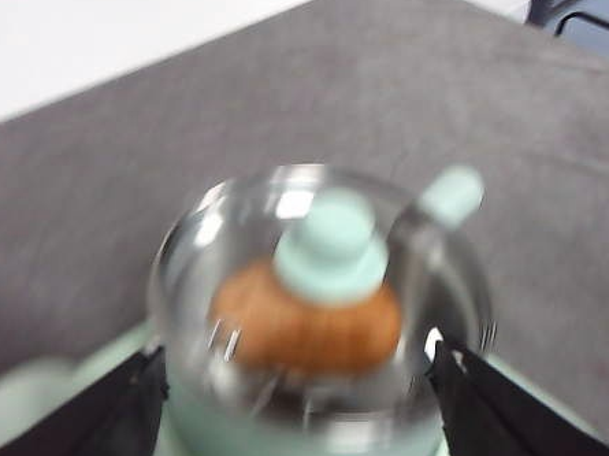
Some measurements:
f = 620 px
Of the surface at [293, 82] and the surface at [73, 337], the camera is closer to the surface at [73, 337].
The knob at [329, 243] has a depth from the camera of 25.6 centimetres.
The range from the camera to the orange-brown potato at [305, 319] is 27.3 centimetres.
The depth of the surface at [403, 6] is 82.7 centimetres.
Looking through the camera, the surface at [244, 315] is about 28.0 centimetres away.
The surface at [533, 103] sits 68.6 centimetres from the camera.
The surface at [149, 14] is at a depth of 63.7 centimetres.
